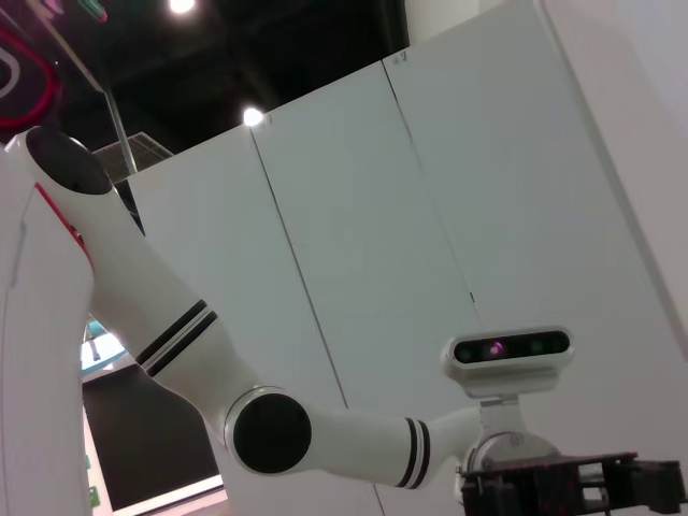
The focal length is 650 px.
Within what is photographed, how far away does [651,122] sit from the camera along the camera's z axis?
1.054 meters

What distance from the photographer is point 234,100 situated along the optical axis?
169.49 inches

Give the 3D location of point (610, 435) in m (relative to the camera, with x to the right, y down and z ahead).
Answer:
(0.502, 0.342, 1.277)

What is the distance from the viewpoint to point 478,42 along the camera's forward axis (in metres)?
1.363

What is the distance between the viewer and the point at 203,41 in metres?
3.708

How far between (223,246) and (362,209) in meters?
0.317

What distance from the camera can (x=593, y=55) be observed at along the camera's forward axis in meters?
1.187

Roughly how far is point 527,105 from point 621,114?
0.211 m

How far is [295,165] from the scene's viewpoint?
1404 mm

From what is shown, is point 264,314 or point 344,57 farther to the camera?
point 344,57

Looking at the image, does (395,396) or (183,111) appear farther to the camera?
(183,111)

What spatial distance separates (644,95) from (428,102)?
0.451 metres

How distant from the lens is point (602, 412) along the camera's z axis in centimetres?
127.6

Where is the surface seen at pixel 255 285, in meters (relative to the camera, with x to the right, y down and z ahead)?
(-0.207, 0.054, 1.397)

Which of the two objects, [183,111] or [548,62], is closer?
[548,62]

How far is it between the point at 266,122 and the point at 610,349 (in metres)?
0.853

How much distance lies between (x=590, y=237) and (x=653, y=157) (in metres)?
0.224

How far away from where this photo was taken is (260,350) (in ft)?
4.568

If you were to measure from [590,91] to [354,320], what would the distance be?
2.129 ft

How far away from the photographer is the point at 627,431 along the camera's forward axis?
4.157ft

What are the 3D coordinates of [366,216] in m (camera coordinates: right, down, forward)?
(0.030, -0.092, 1.366)
